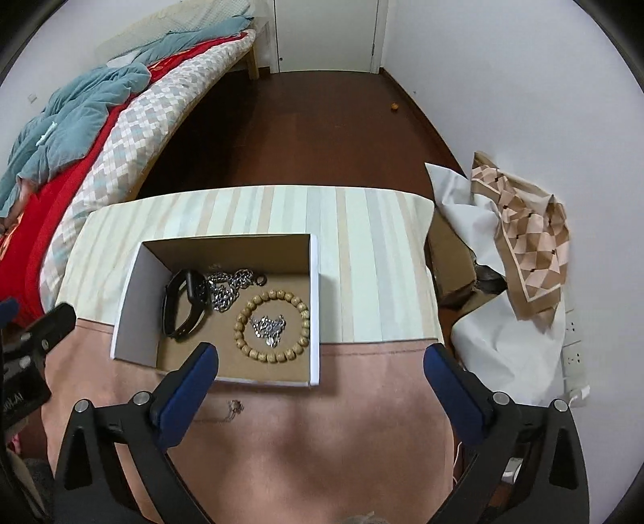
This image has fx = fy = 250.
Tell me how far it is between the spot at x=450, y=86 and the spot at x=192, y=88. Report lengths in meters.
1.117
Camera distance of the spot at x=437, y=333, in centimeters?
24.4
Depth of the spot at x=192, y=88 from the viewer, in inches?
23.9
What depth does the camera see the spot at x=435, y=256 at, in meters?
0.690
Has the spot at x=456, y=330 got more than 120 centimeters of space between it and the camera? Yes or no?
no
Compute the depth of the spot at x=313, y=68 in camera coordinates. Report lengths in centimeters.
160.6
